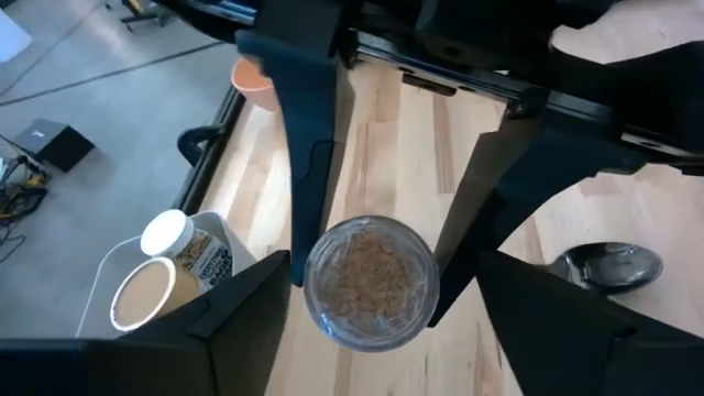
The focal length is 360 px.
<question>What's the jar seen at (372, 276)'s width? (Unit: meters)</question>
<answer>0.038</answer>
